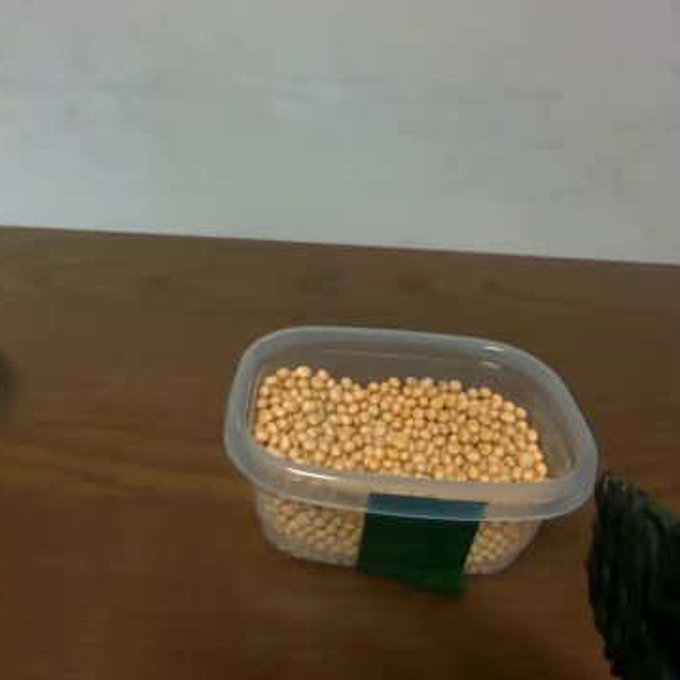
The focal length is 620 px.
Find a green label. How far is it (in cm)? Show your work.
Pixel: (413, 544)
Edge pixels: (363, 525), (469, 548)
Span in the image = √((469 - 363)² + (548 - 525)²) = 108 px
True span ≈ 4.7 cm
Distance = focal length × true span / span in the image = 620 × 4.7 / 108 = 27.0 cm
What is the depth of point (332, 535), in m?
0.267
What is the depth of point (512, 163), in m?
0.571
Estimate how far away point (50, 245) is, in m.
0.596
